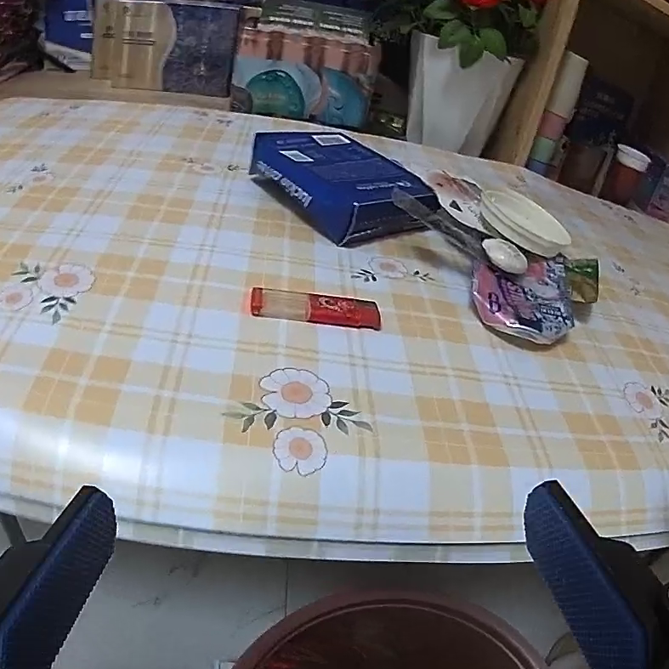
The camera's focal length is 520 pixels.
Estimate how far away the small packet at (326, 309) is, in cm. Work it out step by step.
Actual size ≈ 9.1 cm
Endpoints: (245, 299), (381, 317)
Apparent size = √((381 - 245)² + (317 - 299)²) = 137 px
Depth = focal length · actual size / apparent size = 520 · 9.1 / 137 = 34.5 cm
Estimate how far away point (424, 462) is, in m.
0.26
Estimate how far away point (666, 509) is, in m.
0.27
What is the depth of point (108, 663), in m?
0.53
